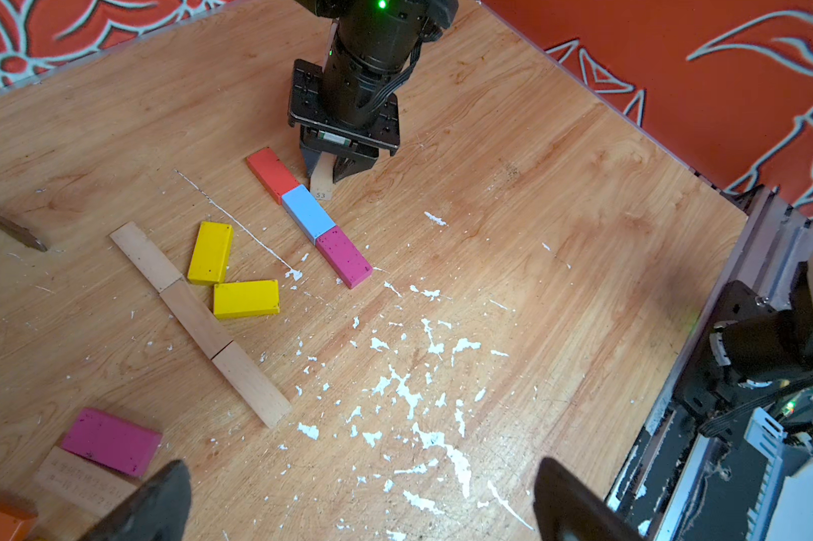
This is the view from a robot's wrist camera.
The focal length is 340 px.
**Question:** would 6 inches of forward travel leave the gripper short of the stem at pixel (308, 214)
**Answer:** yes

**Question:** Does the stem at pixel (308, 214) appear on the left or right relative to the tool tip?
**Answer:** That's left.

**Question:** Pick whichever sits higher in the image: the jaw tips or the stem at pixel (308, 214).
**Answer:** In the image, the stem at pixel (308, 214) appears higher than the jaw tips.

